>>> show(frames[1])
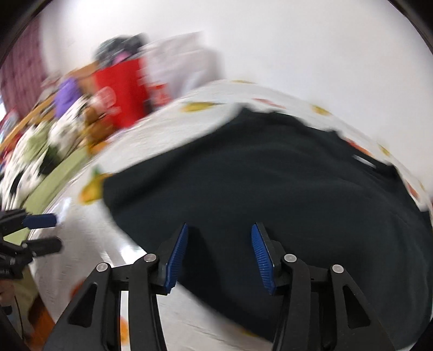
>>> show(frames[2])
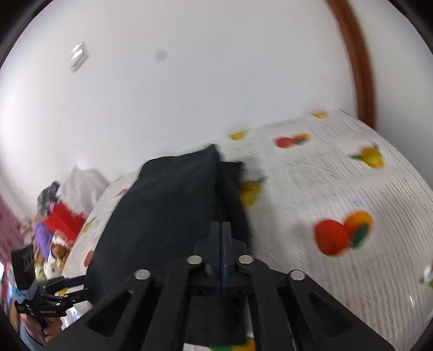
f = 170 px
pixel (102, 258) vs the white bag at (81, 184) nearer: pixel (102, 258)
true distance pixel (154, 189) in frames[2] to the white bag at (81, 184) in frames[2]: 20.7 inches
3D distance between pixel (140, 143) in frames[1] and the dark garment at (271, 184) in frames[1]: 8.4 inches
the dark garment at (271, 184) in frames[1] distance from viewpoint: 6.9 inches
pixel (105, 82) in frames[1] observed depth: 15.5 inches
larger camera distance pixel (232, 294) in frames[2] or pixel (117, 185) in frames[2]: pixel (117, 185) in frames[2]
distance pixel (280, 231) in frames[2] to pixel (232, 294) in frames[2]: 5.6 inches
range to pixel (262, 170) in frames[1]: 7.4 inches
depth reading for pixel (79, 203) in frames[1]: 6.8 inches
